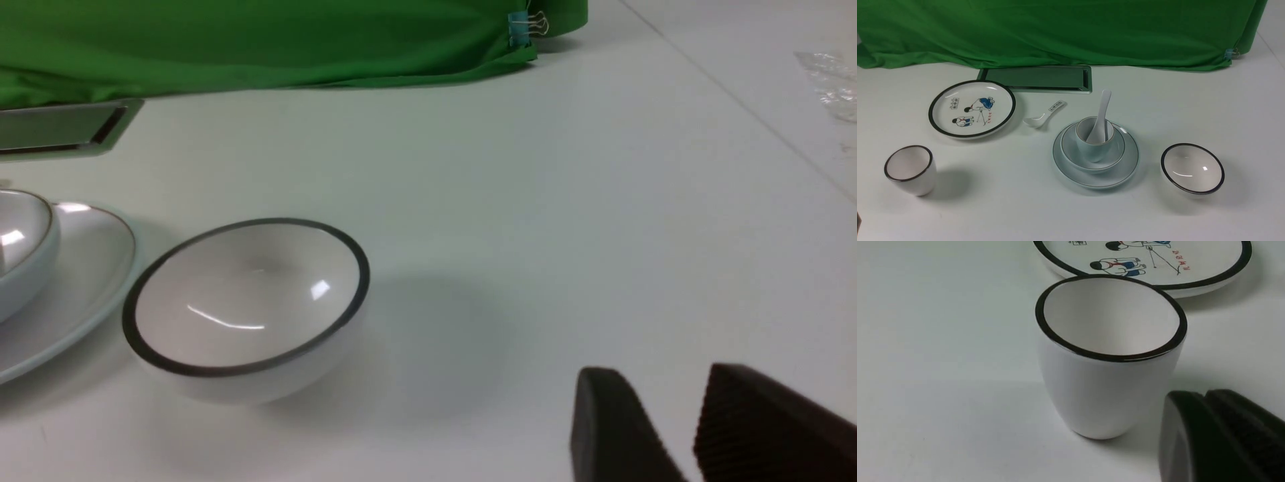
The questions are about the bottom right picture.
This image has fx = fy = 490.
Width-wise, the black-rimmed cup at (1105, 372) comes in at 7 cm.
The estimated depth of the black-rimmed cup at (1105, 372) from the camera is 23 cm.
